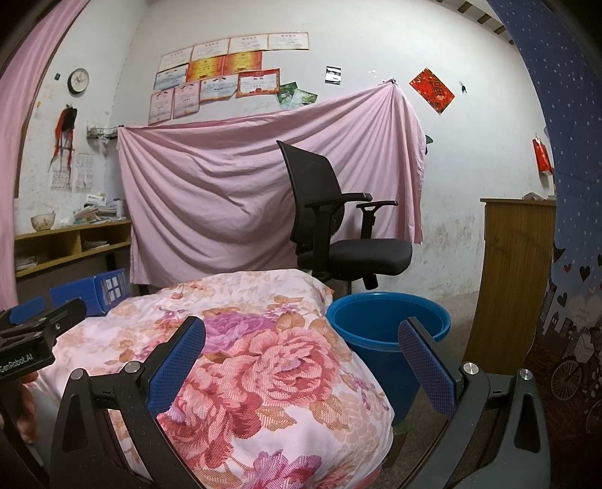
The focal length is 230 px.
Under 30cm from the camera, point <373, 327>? nope
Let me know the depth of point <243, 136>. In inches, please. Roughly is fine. I'd estimate 46in.
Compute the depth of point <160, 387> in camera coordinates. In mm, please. 60mm.
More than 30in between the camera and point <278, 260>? yep
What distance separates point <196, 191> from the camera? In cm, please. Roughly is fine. It's about 121cm away.
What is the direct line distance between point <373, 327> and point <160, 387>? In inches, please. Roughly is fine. About 23in apart.
